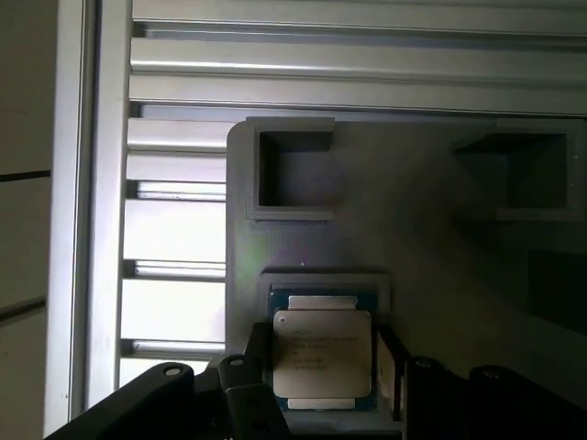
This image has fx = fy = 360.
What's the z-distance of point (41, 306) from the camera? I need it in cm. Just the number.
105.3
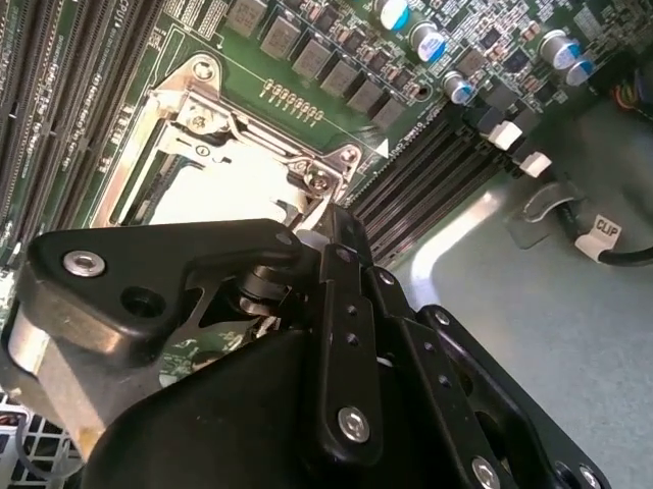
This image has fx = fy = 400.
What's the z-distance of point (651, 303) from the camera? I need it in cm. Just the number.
11.7
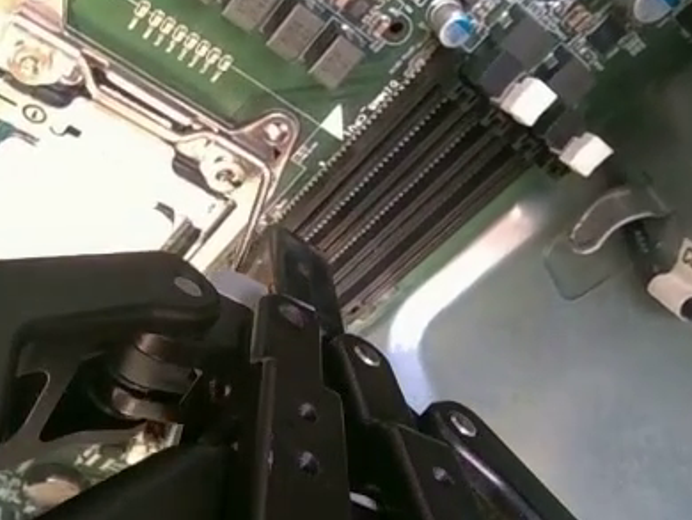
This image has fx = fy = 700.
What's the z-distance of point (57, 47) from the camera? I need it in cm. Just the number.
13.1
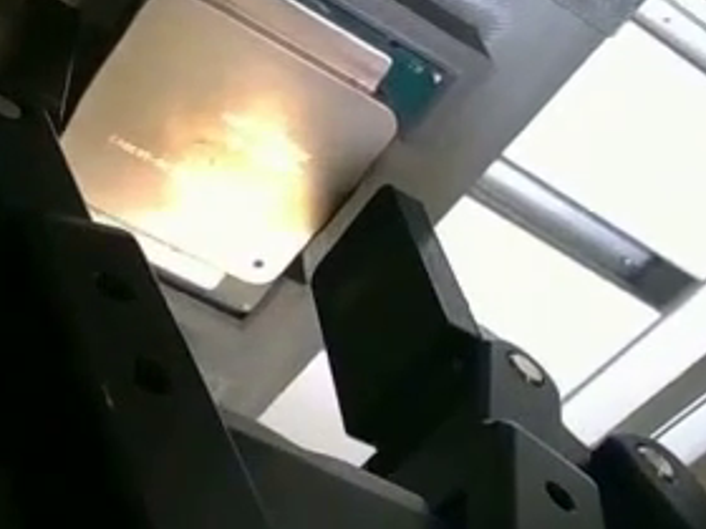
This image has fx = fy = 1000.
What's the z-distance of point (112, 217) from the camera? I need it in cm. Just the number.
14.9
